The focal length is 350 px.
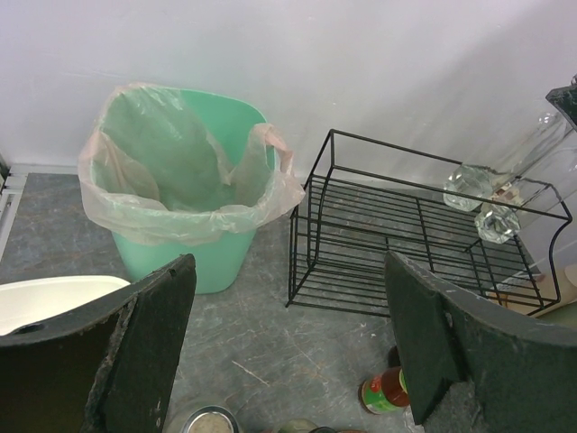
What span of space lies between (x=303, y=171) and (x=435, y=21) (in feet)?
1.302

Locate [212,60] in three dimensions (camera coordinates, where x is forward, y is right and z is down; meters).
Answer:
(0.570, -0.133, -0.254)

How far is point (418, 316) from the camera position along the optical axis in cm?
10.8

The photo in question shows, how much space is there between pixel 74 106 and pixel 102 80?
7.7 centimetres

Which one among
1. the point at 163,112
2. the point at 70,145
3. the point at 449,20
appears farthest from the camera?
the point at 70,145

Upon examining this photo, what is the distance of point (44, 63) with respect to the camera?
52.7cm

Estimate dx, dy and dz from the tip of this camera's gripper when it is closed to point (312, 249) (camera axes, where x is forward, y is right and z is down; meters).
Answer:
(0.524, 0.037, 0.042)

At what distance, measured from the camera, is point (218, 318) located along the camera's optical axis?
584 mm

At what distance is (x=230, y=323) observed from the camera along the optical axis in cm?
58.4

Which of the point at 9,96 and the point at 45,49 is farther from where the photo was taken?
the point at 9,96

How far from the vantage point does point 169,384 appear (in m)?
0.118

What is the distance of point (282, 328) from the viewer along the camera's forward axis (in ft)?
1.977

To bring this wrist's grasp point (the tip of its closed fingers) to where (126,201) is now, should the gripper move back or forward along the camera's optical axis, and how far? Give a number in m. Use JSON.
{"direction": "forward", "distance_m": 0.213}

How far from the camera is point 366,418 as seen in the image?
1.818 ft

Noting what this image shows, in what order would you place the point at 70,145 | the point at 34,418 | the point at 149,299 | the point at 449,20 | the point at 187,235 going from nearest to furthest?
1. the point at 34,418
2. the point at 149,299
3. the point at 187,235
4. the point at 449,20
5. the point at 70,145

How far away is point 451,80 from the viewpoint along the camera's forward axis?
2.250 ft

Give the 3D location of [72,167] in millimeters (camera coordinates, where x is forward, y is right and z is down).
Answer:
(680, -430, -97)

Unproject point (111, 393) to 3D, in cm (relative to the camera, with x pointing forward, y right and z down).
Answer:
(8.0, -4.2, 4.0)

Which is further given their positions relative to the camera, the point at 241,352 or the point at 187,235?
the point at 241,352

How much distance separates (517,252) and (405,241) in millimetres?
320

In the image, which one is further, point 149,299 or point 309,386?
point 309,386

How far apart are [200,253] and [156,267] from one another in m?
0.080

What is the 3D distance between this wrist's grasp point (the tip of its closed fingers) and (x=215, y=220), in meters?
0.250

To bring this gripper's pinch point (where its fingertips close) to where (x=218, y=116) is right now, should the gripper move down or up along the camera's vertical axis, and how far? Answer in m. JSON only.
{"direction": "up", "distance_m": 0.168}

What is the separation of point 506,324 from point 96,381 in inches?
3.48

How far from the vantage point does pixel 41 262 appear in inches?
22.11

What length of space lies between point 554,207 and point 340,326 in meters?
0.440
